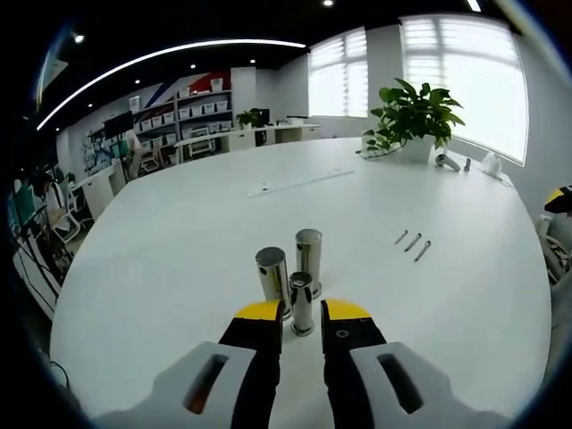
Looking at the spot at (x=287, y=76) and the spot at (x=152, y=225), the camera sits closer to the spot at (x=152, y=225).
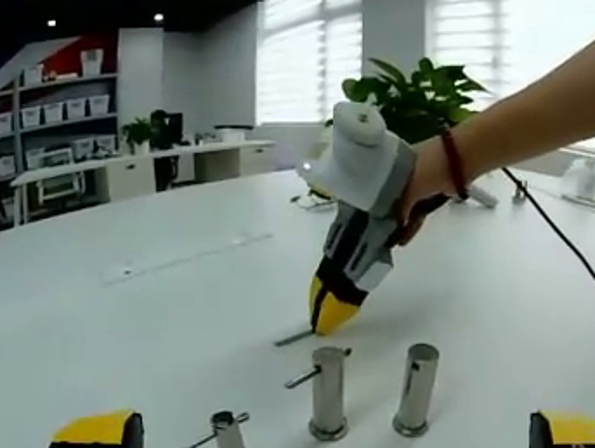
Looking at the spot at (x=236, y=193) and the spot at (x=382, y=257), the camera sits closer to the spot at (x=382, y=257).
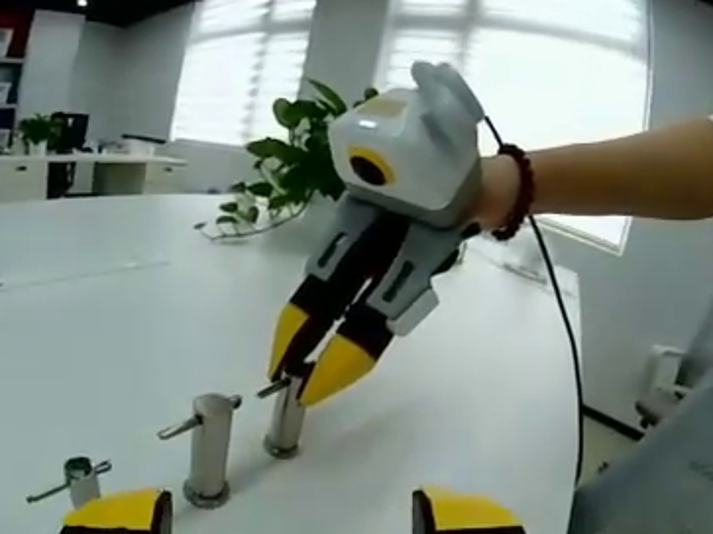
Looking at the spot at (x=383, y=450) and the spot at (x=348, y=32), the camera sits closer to the spot at (x=383, y=450).
